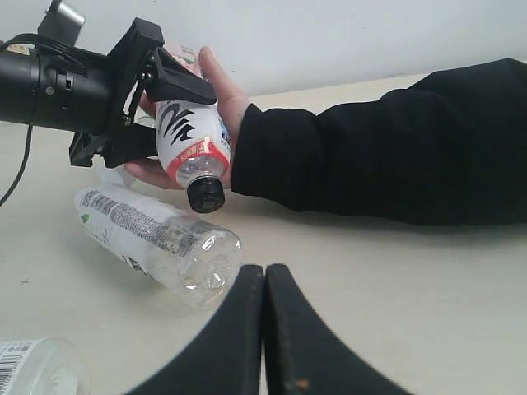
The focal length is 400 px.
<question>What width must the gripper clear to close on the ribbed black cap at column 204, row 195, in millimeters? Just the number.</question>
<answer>25</answer>
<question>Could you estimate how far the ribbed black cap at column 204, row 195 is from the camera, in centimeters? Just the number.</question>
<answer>27.9</answer>
